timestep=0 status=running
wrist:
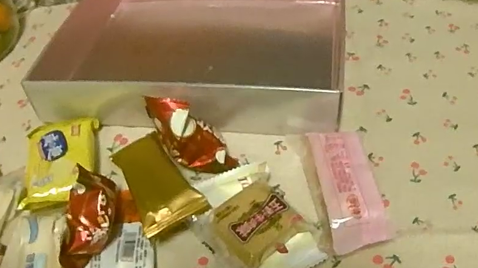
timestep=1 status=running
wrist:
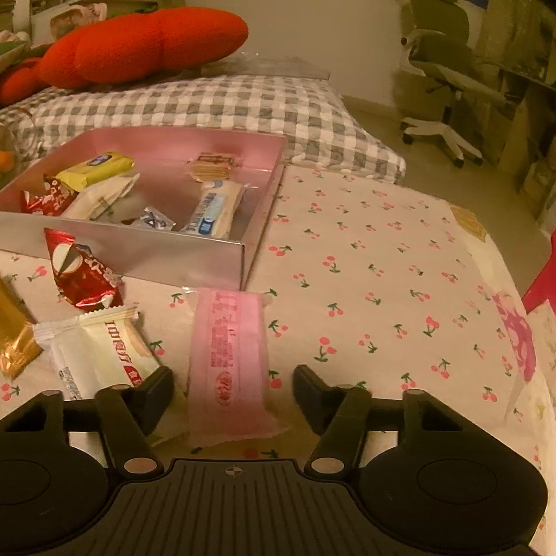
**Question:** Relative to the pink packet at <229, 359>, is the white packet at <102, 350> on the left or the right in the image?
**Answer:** left

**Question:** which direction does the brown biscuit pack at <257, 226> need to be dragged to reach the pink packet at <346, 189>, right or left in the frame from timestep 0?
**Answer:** right

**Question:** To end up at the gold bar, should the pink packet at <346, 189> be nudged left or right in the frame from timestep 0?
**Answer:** left

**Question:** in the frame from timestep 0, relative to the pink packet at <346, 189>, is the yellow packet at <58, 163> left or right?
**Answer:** left

